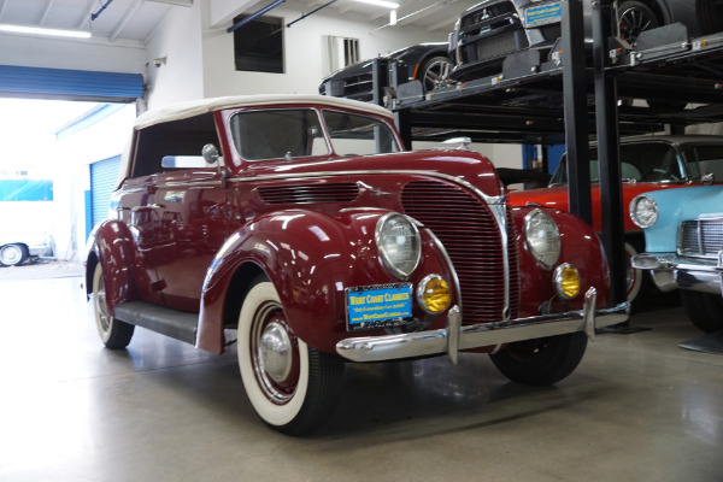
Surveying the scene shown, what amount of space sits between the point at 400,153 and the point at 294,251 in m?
0.84

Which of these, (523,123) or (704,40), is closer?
(704,40)

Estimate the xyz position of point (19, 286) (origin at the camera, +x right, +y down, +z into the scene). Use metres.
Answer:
(-5.58, 0.74, 11.27)

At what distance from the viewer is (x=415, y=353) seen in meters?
2.61

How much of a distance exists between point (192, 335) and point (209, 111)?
4.34 feet

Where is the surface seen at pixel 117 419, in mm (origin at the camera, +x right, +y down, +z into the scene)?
(-1163, 853, 3293)

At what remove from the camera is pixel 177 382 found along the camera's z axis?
403cm

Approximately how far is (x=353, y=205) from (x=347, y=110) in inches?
44.8

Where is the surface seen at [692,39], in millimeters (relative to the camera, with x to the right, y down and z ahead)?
(2179, -1330, 4551)

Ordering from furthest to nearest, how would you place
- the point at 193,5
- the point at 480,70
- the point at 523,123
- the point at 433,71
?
1. the point at 193,5
2. the point at 523,123
3. the point at 433,71
4. the point at 480,70

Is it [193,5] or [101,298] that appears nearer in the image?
[101,298]

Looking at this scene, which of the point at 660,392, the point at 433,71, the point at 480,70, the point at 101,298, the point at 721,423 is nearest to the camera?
the point at 721,423

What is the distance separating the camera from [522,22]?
5535 millimetres

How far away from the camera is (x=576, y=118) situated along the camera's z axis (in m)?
5.10

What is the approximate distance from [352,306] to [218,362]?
220cm

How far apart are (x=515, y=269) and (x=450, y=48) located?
3.66 metres

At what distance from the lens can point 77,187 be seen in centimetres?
2136

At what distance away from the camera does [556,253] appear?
129 inches

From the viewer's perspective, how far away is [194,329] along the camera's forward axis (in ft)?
11.3

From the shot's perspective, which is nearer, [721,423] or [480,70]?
[721,423]

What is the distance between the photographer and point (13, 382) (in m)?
4.12

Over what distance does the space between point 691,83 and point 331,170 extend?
4.39 metres

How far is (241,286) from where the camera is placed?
3.30 m
